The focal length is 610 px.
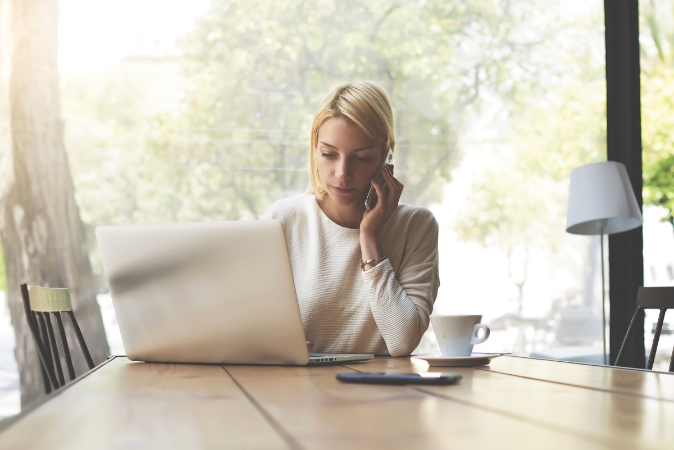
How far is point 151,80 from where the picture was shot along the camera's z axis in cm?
303

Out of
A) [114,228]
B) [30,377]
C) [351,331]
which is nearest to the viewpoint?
[114,228]

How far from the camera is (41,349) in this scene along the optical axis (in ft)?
3.80

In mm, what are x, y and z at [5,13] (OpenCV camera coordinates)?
(-1581, -1007, 2924)

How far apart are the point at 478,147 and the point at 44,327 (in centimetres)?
247

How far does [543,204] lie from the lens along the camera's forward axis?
129 inches

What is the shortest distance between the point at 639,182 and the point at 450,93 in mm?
1123

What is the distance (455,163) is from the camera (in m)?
3.22

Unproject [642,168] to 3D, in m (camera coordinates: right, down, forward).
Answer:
(1.67, -0.31, 3.34)

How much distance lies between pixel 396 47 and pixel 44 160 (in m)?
1.84

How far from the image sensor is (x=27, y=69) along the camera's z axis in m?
2.93

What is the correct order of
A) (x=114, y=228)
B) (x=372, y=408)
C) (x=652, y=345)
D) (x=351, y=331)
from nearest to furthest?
(x=372, y=408) < (x=114, y=228) < (x=652, y=345) < (x=351, y=331)

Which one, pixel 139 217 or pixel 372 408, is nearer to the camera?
pixel 372 408

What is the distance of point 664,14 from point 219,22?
243 centimetres

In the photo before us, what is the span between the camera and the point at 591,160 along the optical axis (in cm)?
333

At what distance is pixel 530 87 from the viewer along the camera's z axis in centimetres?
331

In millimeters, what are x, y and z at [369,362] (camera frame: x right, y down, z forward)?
(60, 256, 1146)

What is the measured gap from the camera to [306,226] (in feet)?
5.76

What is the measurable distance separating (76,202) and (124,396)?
2498 mm

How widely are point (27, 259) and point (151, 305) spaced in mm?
2177

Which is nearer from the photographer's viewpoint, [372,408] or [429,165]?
[372,408]

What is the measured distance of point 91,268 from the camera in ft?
9.58

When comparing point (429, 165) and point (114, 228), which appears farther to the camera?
point (429, 165)
